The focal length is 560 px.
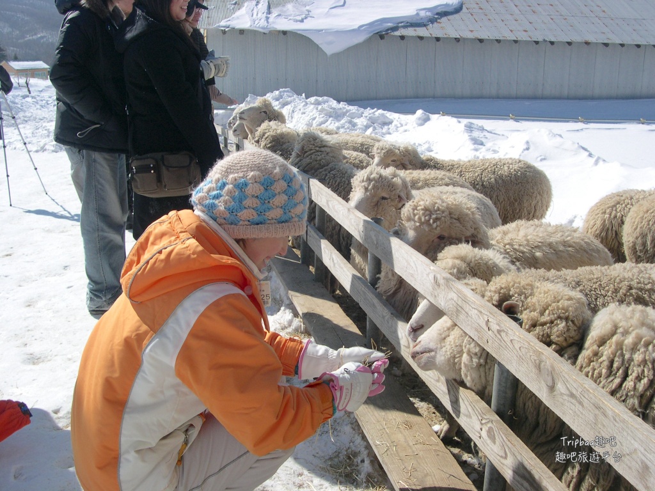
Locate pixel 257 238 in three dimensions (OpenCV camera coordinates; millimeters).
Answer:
(-229, -22, 1821)

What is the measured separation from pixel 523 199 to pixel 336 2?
20110mm

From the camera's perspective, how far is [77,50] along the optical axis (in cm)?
312

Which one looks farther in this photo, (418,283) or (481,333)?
(418,283)

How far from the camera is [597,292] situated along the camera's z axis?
277 cm

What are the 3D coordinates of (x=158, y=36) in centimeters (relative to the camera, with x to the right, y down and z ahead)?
(-89, -110, 293)

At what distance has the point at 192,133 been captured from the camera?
10.0ft

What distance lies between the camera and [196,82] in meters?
3.17

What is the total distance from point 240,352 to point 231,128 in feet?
22.5

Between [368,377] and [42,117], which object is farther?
[42,117]

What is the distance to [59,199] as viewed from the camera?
759 cm

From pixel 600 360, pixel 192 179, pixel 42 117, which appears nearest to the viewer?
pixel 600 360

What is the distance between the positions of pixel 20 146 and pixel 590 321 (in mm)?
12360

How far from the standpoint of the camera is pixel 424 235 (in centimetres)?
373

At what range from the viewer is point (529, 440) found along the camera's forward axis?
2143 mm

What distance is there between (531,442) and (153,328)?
1.49 meters

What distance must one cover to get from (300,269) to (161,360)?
10.4ft

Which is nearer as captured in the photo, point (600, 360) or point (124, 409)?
point (124, 409)

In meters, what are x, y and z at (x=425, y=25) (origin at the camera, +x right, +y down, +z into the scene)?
(3.83, -8.66, 21.88)

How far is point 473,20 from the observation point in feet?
74.4

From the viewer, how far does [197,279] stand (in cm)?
155

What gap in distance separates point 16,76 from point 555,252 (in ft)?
75.8

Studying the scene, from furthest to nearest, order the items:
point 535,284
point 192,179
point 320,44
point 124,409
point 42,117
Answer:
point 320,44
point 42,117
point 192,179
point 535,284
point 124,409
